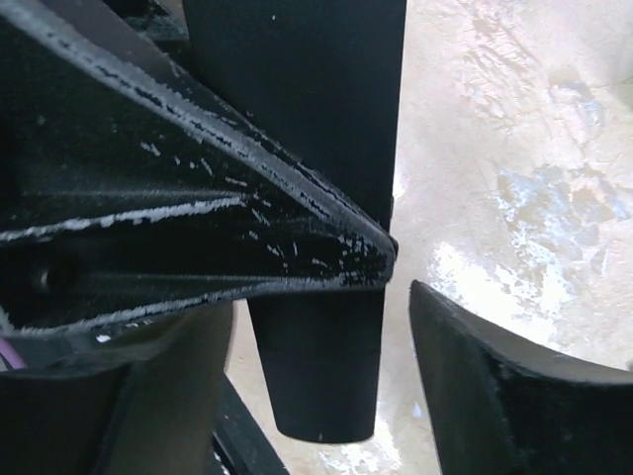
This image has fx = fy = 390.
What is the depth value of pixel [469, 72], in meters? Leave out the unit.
0.303
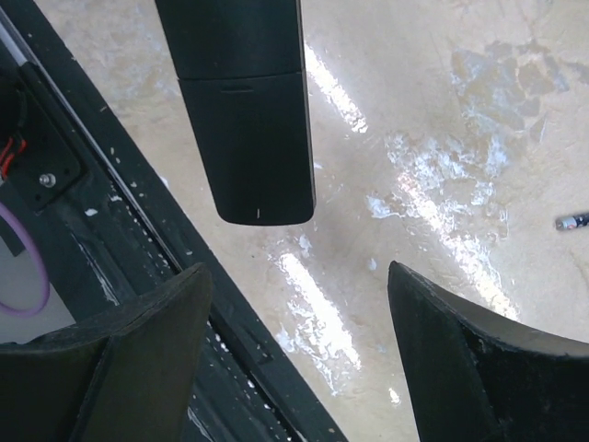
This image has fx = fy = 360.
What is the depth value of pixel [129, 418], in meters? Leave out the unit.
0.079
